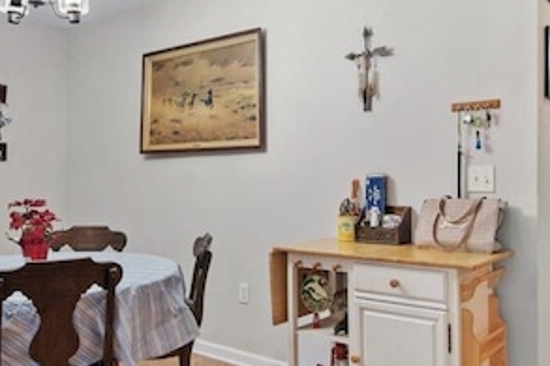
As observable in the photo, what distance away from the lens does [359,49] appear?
3.17 m

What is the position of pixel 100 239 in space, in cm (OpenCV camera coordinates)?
(-102, 33, 350)

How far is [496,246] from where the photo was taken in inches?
102

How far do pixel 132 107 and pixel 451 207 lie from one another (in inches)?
103

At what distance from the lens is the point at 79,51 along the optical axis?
16.0ft

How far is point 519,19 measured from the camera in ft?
8.60

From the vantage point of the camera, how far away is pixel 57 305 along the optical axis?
2112mm

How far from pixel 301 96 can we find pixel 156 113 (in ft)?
4.13

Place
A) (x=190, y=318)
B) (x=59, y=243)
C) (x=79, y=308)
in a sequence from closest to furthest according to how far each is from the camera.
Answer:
(x=79, y=308)
(x=190, y=318)
(x=59, y=243)

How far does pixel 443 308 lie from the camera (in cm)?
232

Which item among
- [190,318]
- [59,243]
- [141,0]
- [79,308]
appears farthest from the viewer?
[141,0]

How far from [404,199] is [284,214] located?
808mm

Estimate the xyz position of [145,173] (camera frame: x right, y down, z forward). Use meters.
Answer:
(-0.94, -0.07, 4.34)

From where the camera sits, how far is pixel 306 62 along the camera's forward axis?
340 cm

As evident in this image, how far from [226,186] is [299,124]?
69 centimetres

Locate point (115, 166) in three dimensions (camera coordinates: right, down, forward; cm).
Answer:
(-121, -13, 456)

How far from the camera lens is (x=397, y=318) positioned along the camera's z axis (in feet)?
8.05

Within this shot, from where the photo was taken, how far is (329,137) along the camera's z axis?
3.31 metres

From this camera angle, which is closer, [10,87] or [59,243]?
[59,243]

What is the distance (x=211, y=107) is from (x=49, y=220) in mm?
1434

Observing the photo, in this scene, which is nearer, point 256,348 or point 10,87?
point 256,348

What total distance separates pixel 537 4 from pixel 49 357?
2425mm
